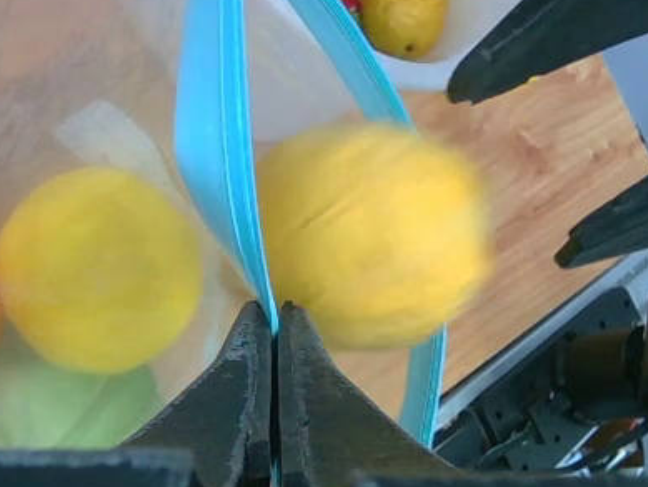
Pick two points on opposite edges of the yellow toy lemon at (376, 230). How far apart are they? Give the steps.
True size ≈ 4.8 cm
Endpoints: (367, 125), (386, 346)
Size in pixels = √((386 - 367)² + (346 - 125)²) = 222 px
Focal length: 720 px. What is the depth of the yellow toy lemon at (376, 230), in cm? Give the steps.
Depth = focal length · true size / size in pixels = 720 · 4.8 / 222 = 15.6 cm
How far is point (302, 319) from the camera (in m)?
0.131
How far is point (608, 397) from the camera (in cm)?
48.7
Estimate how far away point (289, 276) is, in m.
0.151
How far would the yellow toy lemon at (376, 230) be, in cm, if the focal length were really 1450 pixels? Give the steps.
Depth = focal length · true size / size in pixels = 1450 · 4.8 / 222 = 31.4 cm
